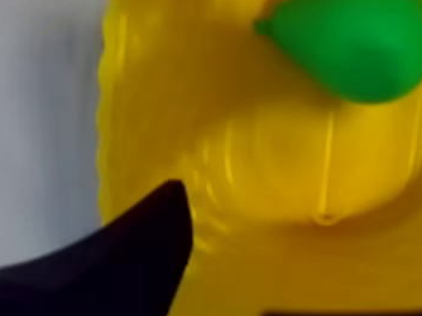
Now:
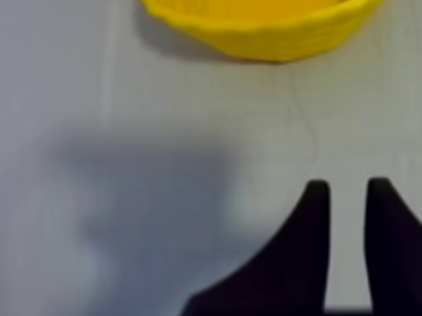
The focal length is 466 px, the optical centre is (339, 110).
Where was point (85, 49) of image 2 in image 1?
[41, 123]
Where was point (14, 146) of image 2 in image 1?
out of view
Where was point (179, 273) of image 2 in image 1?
out of view
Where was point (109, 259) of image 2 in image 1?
out of view
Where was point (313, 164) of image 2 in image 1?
out of view
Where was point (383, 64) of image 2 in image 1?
out of view
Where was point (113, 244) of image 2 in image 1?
out of view
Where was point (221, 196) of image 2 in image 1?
out of view
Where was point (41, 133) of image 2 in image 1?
out of view
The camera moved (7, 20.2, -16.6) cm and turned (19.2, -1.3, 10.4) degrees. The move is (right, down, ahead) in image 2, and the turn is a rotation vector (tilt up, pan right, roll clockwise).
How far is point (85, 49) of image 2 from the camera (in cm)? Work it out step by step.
Match in image 1: (41, 123)
Lens distortion: too large to triangulate
Depth ≈ 42.7 cm
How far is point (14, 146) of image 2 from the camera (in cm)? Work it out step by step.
Match in image 1: out of view, so can't triangulate
Depth ≈ 40.6 cm
